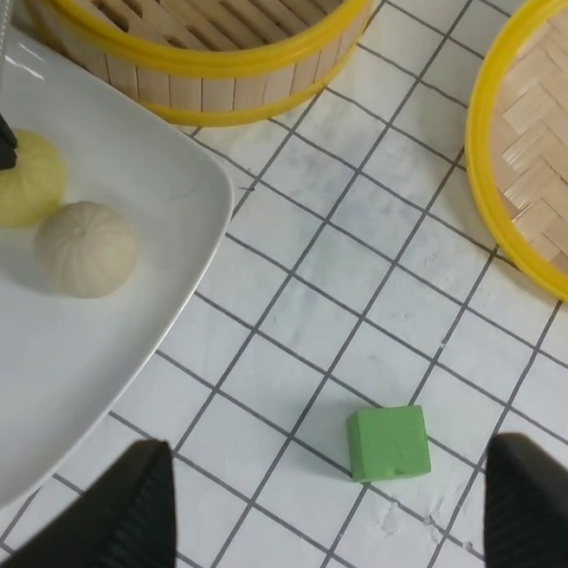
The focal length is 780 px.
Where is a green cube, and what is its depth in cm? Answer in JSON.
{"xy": [389, 445], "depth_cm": 39.2}
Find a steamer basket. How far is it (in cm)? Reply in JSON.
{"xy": [212, 58], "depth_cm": 42.2}
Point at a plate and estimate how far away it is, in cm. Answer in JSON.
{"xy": [31, 354], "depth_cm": 41.8}
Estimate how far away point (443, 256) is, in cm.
47.1
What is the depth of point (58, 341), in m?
0.421
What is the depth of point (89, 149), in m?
0.458
